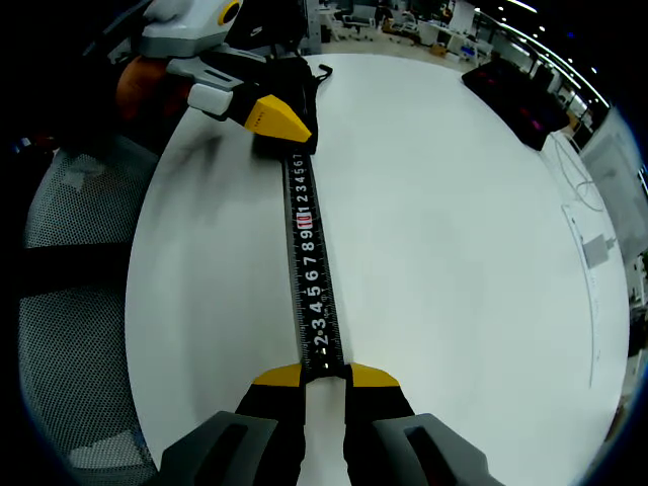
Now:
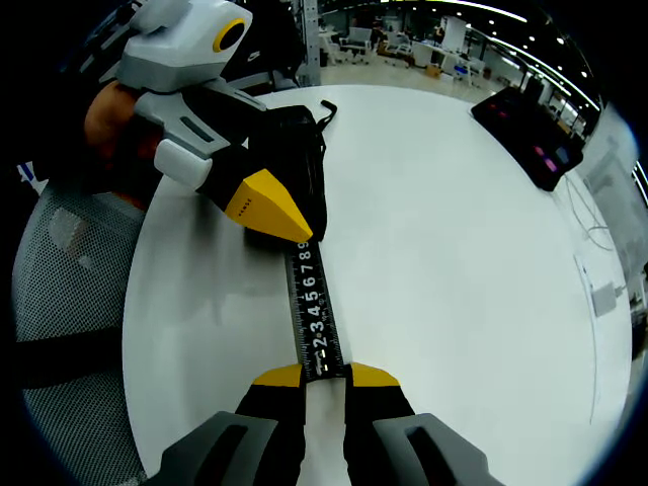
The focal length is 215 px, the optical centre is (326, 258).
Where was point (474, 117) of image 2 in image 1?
[464, 84]
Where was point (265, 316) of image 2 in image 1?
[265, 212]
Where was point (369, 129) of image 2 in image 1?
[361, 85]
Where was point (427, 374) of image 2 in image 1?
[410, 264]
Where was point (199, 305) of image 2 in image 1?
[208, 211]
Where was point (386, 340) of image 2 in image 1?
[369, 230]
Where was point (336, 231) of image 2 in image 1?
[328, 151]
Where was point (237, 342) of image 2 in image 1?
[239, 235]
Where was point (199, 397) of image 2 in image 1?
[197, 292]
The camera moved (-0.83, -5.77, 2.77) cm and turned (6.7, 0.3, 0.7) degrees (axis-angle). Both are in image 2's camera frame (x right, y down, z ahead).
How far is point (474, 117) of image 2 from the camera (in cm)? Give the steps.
In image 1: (464, 84)
Lens distortion: too large to triangulate
Depth ≈ 29.2 cm
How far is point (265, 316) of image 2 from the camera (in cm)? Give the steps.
In image 1: (265, 212)
Lens distortion: small
Without the rotation = (265, 212) rotated by (-6.7, -0.3, -0.7) degrees = (264, 238)
Parallax in y = 238 − 316 = -78 px
Pixels from centre = 238 − 258 = -20 px
Depth = (focal length × move down − pixels from centre × move ahead) / parallax = (215 × (-5.77) − (-20) × 2.77) / (-78) = (-1240.55 − (-55.4)) / (-78) = -1185.15 / (-78) = 15.2 cm
